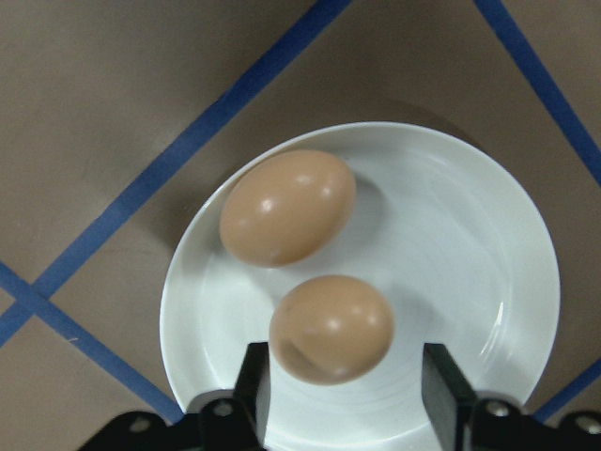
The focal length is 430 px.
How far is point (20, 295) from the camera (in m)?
0.197
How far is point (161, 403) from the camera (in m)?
0.217
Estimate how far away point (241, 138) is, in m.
0.190
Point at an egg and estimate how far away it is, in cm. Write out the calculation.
Location: (291, 204)
Endpoints: (229, 251), (345, 164)
Size in the image = √((345 − 229)² + (251 − 164)²) = 145 px
True size ≈ 5.8 cm
Distance = focal length × true size ÷ size in the image = 430 × 5.8 ÷ 145 = 17.2 cm
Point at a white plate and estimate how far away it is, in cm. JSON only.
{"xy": [445, 232], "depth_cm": 20.5}
